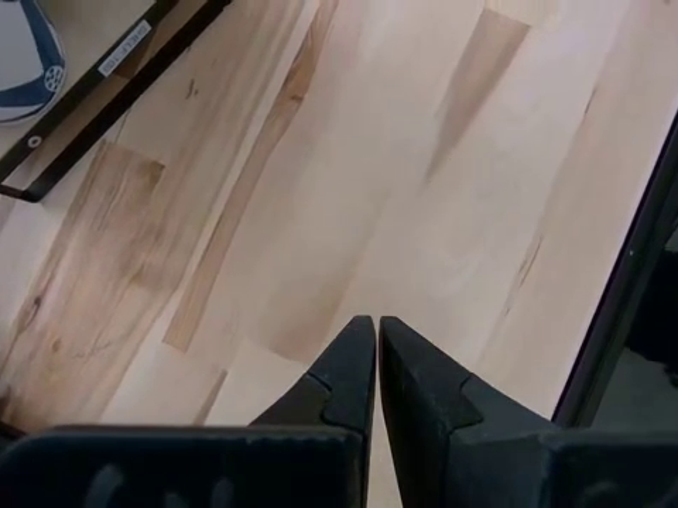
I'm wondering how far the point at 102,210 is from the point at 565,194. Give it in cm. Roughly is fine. Straight-line distance, the point at 565,194 to the point at 102,210: 28 centimeters.
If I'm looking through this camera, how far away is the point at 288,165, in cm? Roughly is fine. The range from the camera to the point at 288,165 is 28 centimeters.
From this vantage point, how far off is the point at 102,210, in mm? Along the camera's viewing axis, the point at 102,210 is 280 millimeters out.
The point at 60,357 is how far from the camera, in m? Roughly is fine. The camera sees the point at 60,357 at a depth of 0.27 meters.
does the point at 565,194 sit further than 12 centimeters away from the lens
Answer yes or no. yes
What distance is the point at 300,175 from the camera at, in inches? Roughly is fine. Looking through the camera, the point at 300,175 is about 11 inches away.
